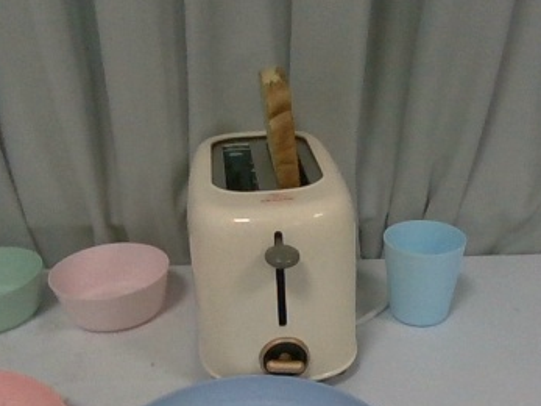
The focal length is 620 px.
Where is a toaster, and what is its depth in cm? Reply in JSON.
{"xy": [273, 249], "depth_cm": 44.0}
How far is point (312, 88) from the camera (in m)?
0.58
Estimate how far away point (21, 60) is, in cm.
57.8
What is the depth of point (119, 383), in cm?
54.1
